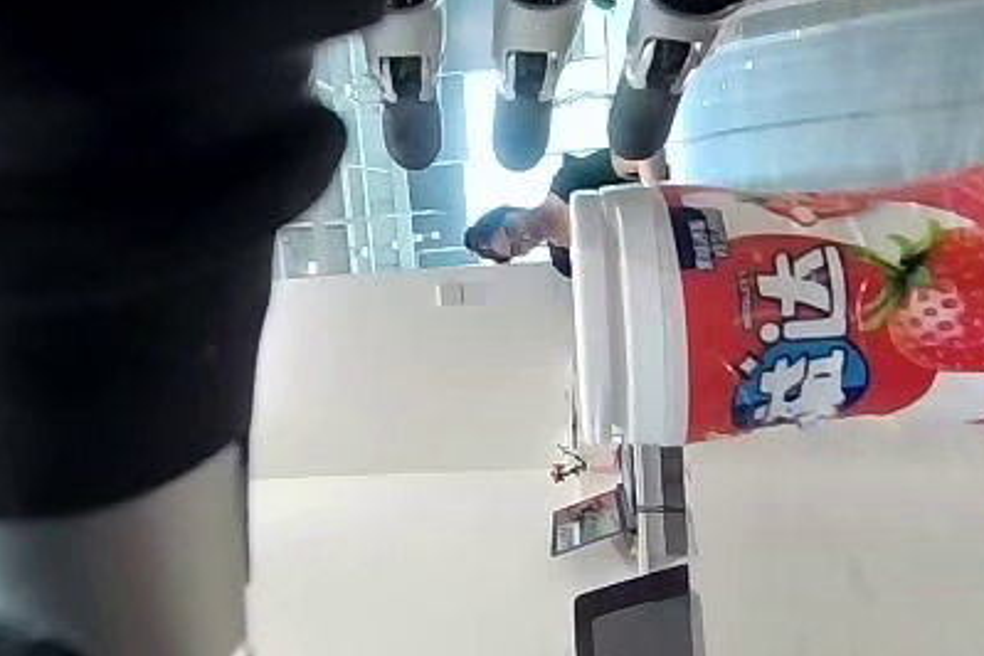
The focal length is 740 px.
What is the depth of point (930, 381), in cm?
16.9
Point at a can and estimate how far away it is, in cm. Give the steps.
Location: (736, 314)
Opposite edges: (822, 192), (834, 414)
Apparent span = √((834 − 822)² + (414 − 192)²) = 222 px
Actual span ≈ 5.3 cm
Distance from the camera = focal length × actual span ÷ apparent span = 740 × 5.3 ÷ 222 = 17.7 cm
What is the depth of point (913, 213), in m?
0.171
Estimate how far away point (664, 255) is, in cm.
16.9
